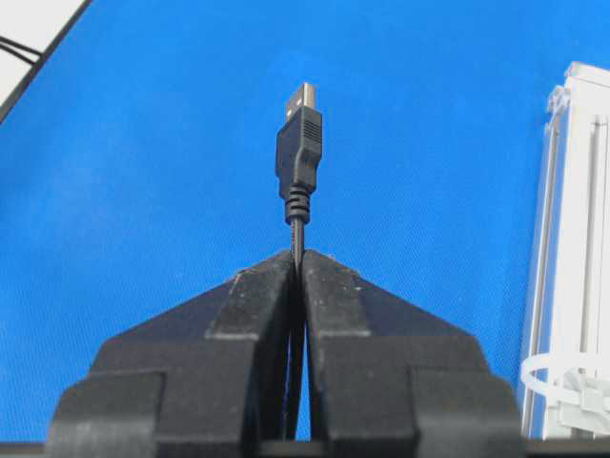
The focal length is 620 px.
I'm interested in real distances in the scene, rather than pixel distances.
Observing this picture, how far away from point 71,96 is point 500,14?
241mm

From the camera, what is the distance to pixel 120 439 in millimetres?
78

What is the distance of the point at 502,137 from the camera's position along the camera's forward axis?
12.43 inches

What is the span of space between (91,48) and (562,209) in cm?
24.6

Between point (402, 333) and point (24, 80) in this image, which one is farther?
point (24, 80)

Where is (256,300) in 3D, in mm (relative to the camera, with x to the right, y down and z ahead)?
(-8, 12, 115)

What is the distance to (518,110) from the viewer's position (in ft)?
1.06

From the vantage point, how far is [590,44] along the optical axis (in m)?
0.35

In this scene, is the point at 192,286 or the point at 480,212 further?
the point at 480,212

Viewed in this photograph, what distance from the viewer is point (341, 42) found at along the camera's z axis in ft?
1.11

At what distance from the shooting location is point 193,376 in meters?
0.09

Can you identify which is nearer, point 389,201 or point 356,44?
point 389,201

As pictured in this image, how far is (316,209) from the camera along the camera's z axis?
28.8cm

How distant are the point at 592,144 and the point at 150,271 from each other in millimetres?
212

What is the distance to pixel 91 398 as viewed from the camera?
80 millimetres

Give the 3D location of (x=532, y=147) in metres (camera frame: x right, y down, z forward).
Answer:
(0.118, -0.046, 0.315)

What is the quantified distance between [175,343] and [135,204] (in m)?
0.20

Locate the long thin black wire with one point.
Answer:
(298, 157)
